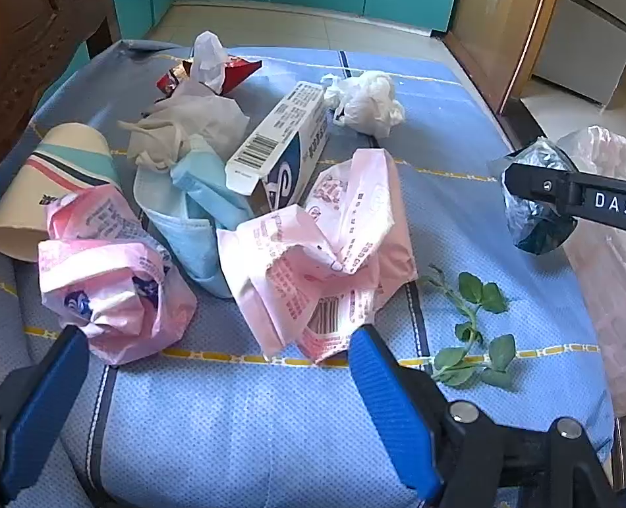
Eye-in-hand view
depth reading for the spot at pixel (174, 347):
19.5 centimeters
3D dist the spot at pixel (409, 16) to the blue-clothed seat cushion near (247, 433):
193.6 centimeters
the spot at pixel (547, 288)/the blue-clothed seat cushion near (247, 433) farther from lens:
the spot at pixel (547, 288)
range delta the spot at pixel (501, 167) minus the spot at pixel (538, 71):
-141.5 centimeters
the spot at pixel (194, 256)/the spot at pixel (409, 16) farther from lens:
the spot at pixel (409, 16)
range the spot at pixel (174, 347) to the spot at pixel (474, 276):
18.8 centimeters
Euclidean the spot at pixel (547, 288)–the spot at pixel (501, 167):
9.1 centimeters
